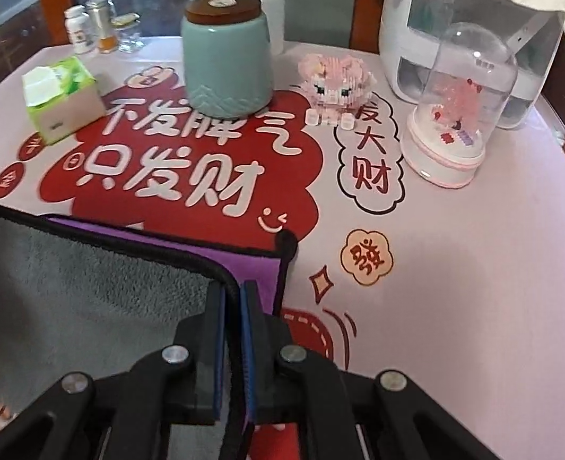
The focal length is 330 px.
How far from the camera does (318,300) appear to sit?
0.264 meters

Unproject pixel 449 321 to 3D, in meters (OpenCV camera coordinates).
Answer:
(0.152, 0.083, 0.257)

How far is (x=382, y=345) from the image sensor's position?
9.66 inches

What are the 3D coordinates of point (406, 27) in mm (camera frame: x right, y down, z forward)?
(167, -245, 329)

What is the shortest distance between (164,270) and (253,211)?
0.603 ft

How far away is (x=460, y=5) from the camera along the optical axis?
292 millimetres

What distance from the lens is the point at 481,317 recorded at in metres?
0.258

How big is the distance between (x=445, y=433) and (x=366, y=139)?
14.26 inches

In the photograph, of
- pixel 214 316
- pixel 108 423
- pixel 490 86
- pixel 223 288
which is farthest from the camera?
pixel 490 86

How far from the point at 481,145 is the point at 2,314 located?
474 mm

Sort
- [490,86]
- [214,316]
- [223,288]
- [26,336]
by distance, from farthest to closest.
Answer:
[490,86]
[26,336]
[223,288]
[214,316]

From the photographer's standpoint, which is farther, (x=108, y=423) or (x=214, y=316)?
(x=214, y=316)

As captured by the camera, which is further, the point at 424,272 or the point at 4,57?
the point at 4,57

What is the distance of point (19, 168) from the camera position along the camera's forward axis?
0.323 m

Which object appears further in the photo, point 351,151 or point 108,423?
point 351,151

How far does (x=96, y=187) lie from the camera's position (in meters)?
0.313

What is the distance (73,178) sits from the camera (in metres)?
0.319

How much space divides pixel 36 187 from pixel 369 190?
388 mm

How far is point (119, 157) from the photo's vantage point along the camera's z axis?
340 millimetres

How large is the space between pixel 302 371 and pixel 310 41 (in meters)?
0.638

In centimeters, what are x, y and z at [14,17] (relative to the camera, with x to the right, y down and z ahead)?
(-114.0, -92.8, 81.4)

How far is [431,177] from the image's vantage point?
0.337 meters

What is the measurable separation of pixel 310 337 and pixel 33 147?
42.9 cm
